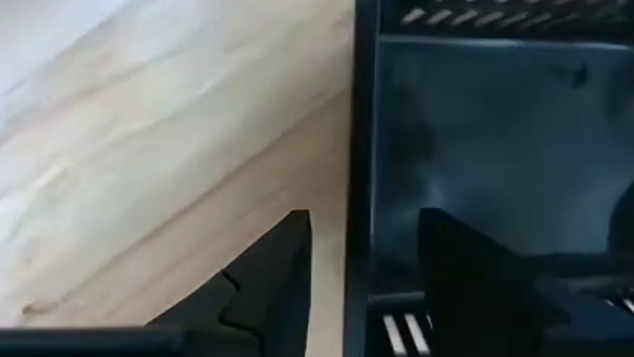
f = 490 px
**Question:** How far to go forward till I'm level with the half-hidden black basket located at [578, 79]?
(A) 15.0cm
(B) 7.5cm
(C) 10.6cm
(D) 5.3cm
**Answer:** D

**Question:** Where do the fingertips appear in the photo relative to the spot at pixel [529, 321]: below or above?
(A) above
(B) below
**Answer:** A

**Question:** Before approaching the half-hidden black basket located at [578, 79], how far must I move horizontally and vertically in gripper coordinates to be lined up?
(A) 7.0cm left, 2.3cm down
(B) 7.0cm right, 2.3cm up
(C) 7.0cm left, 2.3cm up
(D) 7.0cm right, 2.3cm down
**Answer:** B

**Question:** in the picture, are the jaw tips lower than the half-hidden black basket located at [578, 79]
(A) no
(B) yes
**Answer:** B

